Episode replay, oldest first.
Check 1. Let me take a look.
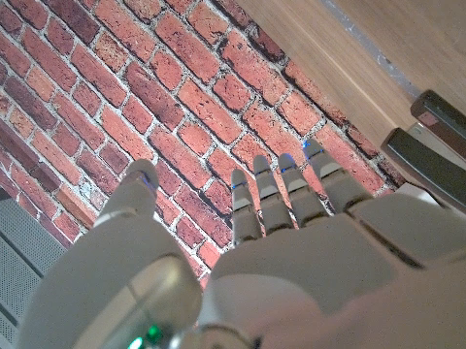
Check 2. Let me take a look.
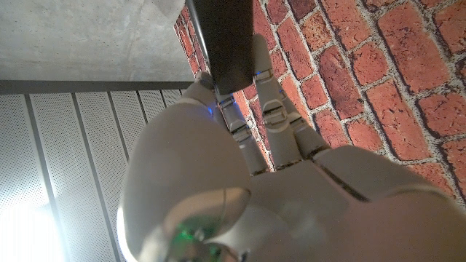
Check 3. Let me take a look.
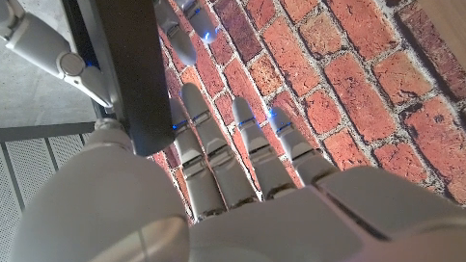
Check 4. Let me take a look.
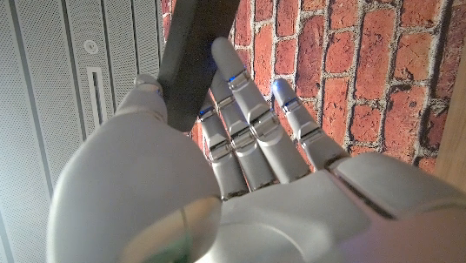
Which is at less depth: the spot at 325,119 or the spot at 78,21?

spot at 325,119

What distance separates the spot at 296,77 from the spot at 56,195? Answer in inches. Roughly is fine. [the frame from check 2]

52

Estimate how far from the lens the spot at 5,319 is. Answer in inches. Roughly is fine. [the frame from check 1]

40

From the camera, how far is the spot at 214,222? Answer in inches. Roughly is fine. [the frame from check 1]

23

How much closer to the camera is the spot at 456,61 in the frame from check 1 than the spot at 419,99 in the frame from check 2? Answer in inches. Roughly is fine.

8

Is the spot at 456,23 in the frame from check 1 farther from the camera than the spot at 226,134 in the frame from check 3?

no

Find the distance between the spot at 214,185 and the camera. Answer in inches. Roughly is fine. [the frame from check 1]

23

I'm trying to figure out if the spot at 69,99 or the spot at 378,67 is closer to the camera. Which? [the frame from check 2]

spot at 378,67

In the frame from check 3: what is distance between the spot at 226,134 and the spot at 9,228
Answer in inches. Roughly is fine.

45

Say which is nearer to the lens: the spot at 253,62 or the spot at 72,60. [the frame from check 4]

spot at 253,62

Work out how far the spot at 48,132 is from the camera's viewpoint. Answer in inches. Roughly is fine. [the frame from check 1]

26

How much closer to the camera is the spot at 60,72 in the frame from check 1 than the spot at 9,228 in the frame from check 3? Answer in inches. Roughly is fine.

10

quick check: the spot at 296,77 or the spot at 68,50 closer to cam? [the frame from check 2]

spot at 296,77

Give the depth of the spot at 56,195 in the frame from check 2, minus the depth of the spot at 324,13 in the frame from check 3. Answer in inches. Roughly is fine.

15

